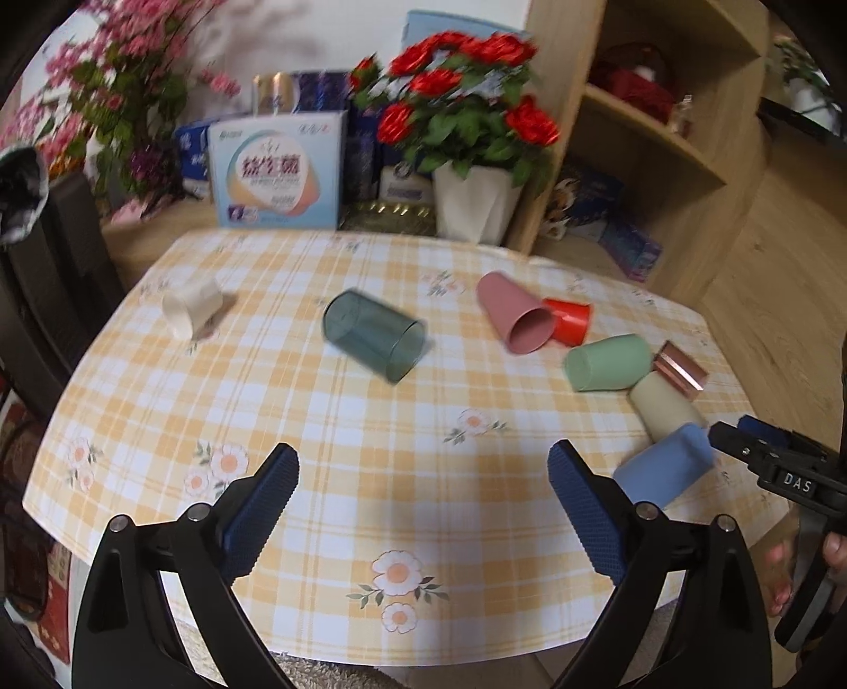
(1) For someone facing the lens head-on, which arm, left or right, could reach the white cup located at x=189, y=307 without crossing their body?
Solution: right
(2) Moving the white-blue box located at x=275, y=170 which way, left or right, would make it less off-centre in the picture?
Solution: right
